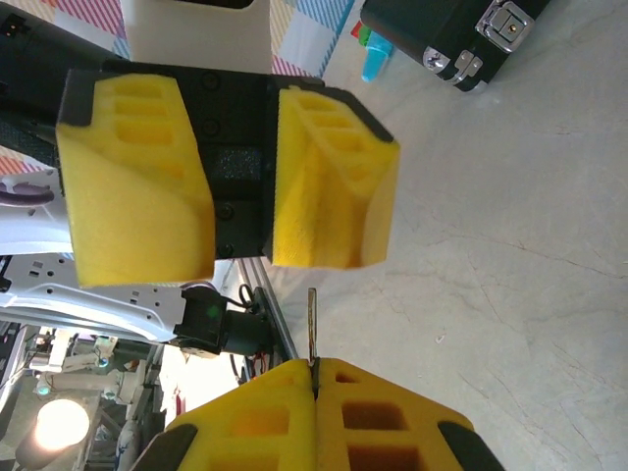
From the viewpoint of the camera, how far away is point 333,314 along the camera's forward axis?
0.45 m

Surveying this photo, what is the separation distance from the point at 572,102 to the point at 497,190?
0.07m

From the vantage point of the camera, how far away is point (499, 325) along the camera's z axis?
0.26 m

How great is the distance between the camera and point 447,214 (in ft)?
1.07

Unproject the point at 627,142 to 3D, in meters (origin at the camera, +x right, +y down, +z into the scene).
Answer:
(0.182, -0.054, 0.218)

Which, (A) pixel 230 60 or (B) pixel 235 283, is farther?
(B) pixel 235 283

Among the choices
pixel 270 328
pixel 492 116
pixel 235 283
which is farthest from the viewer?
pixel 235 283

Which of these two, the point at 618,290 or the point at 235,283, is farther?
the point at 235,283

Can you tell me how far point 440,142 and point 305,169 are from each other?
29.8 centimetres

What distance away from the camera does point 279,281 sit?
612mm

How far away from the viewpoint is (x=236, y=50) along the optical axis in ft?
0.44

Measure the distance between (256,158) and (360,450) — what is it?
10.7cm

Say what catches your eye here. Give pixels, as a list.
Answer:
- thin metal strip (312, 329)

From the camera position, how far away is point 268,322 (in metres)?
0.58

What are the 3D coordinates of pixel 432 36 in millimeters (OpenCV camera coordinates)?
(96, -157, 300)

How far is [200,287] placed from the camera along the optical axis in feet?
1.80

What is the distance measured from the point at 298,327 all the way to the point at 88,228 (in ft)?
1.49

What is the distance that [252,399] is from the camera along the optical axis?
7.2cm
